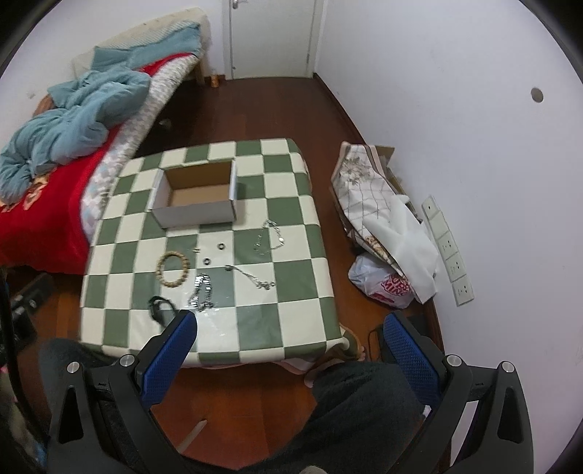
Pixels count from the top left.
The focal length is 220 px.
Give the range difference of point (206, 97) relative to point (253, 129). -> about 24.9 centimeters
Tell me the distance between point (167, 284) and point (225, 261). -> about 12.6 centimeters
How far away from the viewer does point (225, 261) sit? -> about 42.5 centimeters
Can you tell how far point (167, 284) is from the camera? -> about 38.7 centimeters
how far is point (206, 97) from point (280, 247) in real life -> about 193.5 centimeters
From the camera's point of view, is point (280, 247) or point (227, 88) farther away? -> point (227, 88)
Say the depth of point (368, 341). -> about 78.6 centimeters
